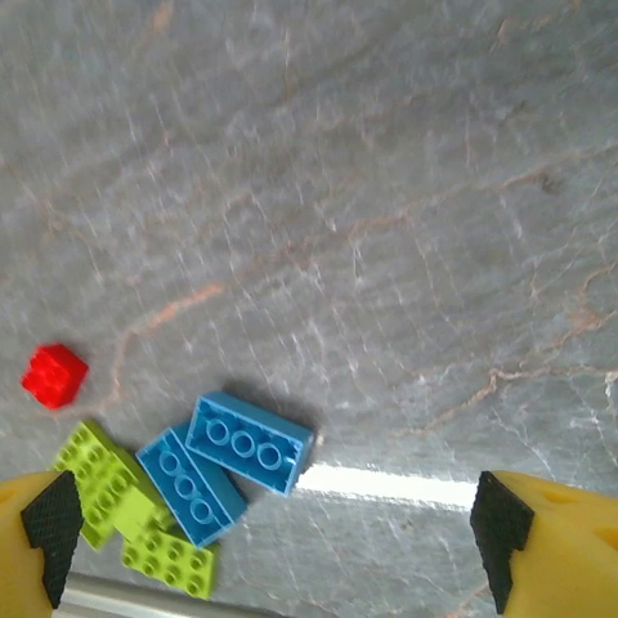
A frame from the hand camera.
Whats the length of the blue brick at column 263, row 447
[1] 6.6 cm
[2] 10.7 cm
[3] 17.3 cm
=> 1
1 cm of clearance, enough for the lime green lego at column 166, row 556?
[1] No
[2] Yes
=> 1
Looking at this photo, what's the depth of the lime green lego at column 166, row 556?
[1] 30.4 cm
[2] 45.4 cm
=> 1
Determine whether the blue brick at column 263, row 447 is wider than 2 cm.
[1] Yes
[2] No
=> 1
